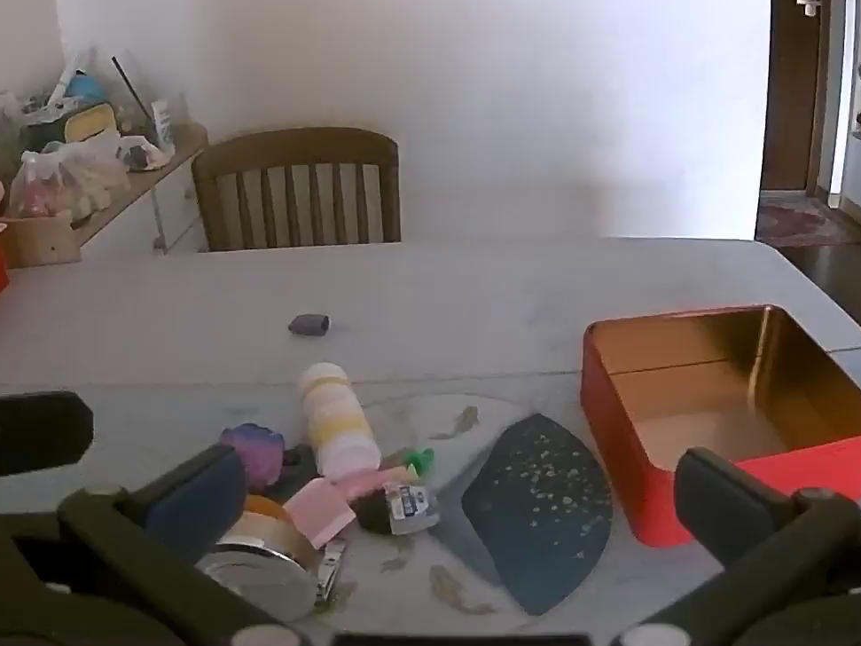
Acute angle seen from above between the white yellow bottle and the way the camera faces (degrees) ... 17
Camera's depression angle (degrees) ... 29
